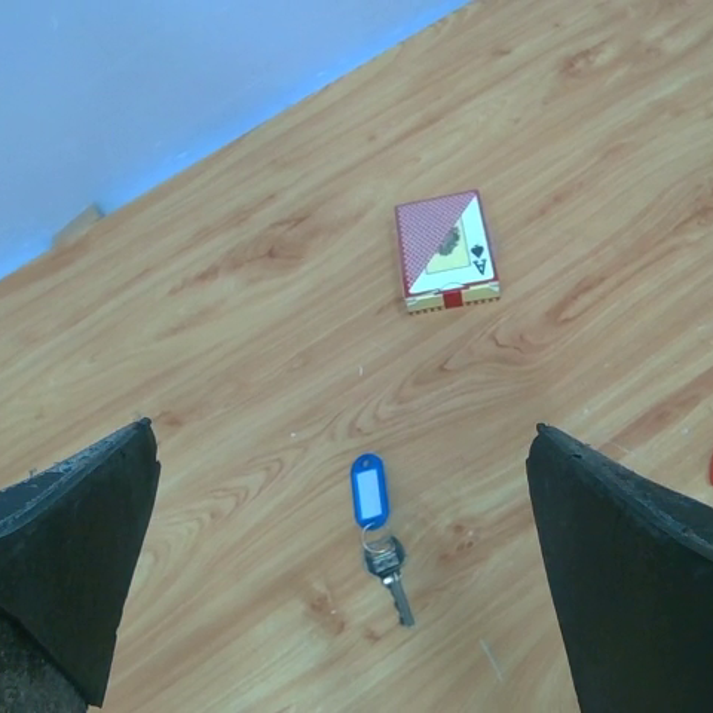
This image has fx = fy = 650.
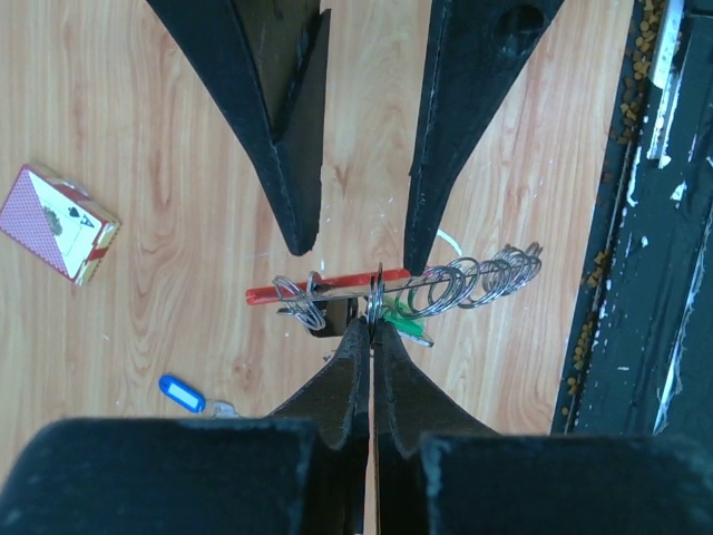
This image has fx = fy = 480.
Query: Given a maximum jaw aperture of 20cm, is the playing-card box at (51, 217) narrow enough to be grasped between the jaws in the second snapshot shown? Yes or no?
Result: yes
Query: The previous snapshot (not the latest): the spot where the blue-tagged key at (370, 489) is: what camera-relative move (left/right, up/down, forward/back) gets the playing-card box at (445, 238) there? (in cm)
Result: 5.6cm to the left, then 16.9cm down, then 6.9cm back
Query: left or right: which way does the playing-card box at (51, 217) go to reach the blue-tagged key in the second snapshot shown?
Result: right
